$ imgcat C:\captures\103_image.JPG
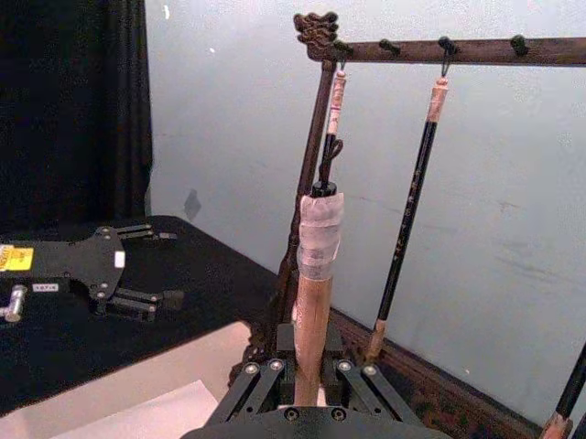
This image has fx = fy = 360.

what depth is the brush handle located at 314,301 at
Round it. 13 cm
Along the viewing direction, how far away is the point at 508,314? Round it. 39 cm
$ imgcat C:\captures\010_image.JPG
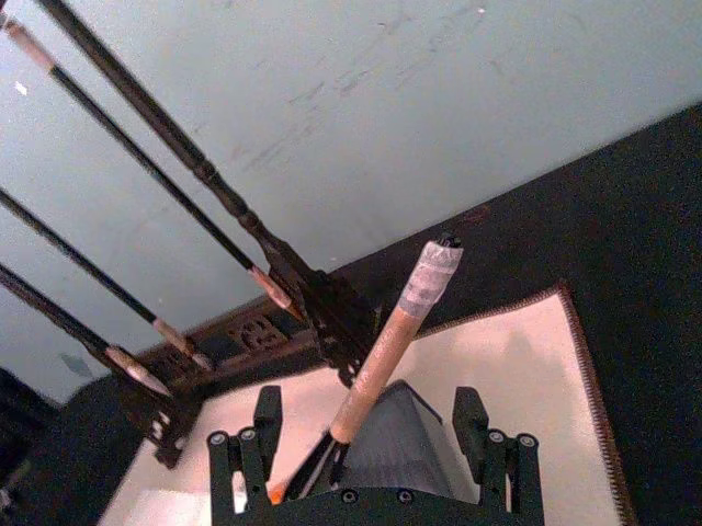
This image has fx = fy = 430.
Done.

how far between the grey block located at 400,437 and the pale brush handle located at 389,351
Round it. 7 cm
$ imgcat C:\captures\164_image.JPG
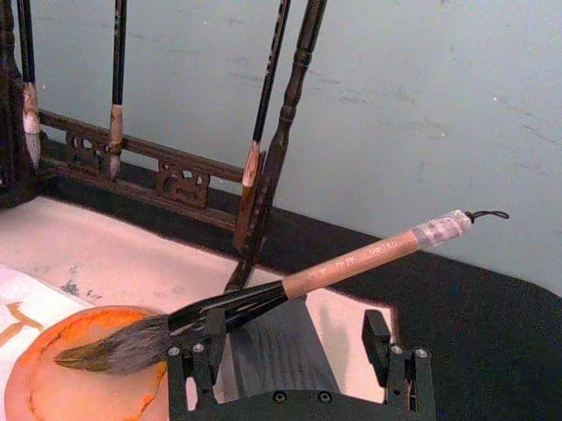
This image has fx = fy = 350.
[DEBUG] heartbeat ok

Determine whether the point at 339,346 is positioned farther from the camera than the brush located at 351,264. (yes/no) Yes
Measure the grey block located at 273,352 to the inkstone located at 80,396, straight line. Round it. 11 cm
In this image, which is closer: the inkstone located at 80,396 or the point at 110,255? The inkstone located at 80,396
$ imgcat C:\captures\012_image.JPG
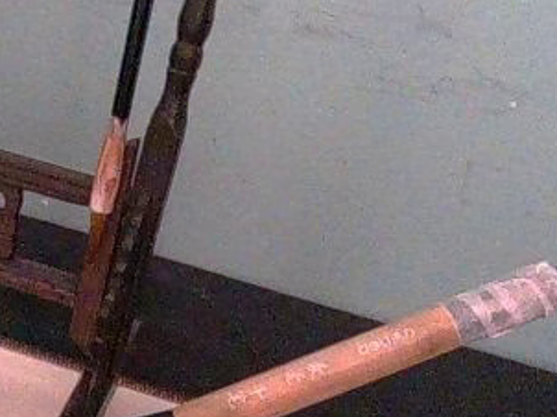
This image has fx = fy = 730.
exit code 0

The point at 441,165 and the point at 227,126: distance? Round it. 13 cm
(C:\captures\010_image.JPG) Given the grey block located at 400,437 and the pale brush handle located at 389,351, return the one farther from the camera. The grey block
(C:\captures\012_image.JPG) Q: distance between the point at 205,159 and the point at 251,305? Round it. 10 cm
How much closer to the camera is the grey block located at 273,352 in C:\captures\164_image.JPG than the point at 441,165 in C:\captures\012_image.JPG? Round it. 25 cm
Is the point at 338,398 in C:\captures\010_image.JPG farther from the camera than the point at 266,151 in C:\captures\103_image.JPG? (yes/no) No
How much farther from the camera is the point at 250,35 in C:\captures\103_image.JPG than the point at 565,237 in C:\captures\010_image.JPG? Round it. 29 cm
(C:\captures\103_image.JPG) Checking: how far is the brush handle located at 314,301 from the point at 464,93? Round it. 37 cm
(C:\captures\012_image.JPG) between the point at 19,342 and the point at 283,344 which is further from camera The point at 283,344
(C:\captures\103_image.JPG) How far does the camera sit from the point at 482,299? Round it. 41 cm
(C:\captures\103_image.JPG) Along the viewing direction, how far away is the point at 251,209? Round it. 68 cm
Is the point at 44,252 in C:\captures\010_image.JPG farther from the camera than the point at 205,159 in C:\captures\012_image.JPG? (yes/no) Yes
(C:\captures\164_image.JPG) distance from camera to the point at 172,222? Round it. 39 cm
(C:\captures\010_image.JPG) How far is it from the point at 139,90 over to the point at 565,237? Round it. 30 cm
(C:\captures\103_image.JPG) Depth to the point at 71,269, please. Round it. 31 cm
